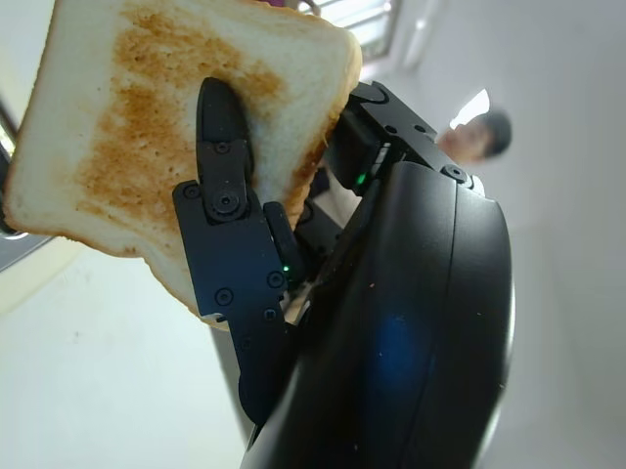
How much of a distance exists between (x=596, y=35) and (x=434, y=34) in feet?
4.500

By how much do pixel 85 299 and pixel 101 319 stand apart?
0.102 ft

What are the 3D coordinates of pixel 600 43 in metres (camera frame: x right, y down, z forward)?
(2.141, -1.339, 2.003)

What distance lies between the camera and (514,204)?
2515 millimetres

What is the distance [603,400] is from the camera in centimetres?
205.8

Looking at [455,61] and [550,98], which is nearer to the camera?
[550,98]

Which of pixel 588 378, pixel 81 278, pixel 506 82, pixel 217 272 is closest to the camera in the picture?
pixel 217 272

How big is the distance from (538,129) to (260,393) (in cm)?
312.1

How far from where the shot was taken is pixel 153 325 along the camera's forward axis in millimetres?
430

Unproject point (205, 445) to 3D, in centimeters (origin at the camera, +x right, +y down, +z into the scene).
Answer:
(-15.8, 35.3, 47.6)

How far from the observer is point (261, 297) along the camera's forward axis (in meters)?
0.072

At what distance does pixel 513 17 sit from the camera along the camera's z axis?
7.978ft

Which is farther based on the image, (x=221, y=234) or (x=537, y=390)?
(x=537, y=390)

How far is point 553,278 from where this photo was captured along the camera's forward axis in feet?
7.572

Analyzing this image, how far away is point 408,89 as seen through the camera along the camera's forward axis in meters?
3.256

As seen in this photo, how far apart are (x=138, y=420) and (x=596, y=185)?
9.691 ft

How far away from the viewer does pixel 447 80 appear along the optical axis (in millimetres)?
2927

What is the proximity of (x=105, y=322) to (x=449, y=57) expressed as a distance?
3550mm

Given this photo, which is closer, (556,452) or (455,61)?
(556,452)

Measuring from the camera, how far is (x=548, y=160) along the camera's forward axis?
232.3cm

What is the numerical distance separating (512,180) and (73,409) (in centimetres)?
309.6

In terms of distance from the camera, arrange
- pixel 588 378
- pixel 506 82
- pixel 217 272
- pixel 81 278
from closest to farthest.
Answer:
pixel 217 272
pixel 81 278
pixel 588 378
pixel 506 82

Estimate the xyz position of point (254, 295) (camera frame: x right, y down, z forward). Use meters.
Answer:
(-0.012, 0.016, 0.072)
